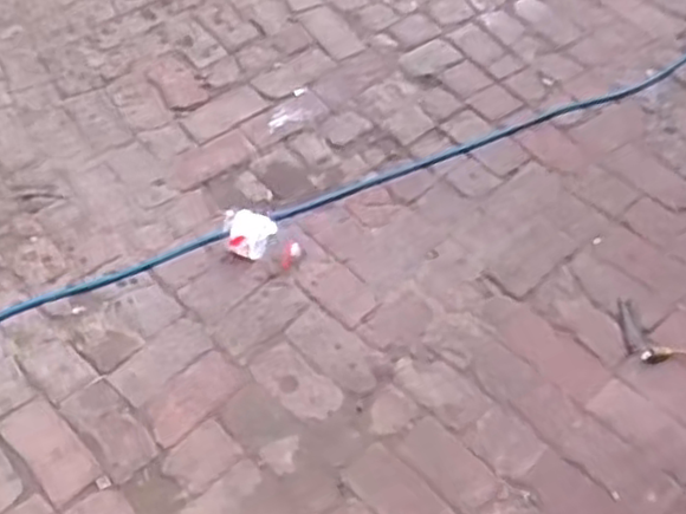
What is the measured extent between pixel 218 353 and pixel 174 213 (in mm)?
404

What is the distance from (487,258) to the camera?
1896 millimetres

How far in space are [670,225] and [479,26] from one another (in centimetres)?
75.1

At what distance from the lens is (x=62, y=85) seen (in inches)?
85.69

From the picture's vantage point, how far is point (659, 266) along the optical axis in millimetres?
1849

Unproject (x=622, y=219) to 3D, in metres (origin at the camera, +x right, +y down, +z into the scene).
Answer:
(0.622, -0.080, 1.920)

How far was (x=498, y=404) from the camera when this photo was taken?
1691mm

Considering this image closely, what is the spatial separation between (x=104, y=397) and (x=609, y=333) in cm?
106.3

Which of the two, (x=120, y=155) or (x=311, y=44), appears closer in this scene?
(x=120, y=155)

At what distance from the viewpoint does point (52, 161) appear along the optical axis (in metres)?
2.02

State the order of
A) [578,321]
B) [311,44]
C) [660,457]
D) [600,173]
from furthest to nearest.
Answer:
[311,44], [600,173], [578,321], [660,457]

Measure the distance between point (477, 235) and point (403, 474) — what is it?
0.61 meters

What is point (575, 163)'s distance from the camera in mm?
2037

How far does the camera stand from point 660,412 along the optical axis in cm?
167.5

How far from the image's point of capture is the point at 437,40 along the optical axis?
2.27 metres

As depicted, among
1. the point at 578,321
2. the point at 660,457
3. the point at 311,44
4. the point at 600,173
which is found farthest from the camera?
the point at 311,44

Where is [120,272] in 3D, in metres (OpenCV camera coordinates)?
(-0.509, 0.036, 1.862)

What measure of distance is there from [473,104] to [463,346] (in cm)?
69.4

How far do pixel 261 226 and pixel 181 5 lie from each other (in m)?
0.84

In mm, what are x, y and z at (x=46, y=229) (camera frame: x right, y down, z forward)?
(-689, -62, 1895)

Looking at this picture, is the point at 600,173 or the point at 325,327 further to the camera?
the point at 600,173

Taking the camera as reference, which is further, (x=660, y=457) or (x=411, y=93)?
(x=411, y=93)

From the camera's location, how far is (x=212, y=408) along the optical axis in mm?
1668
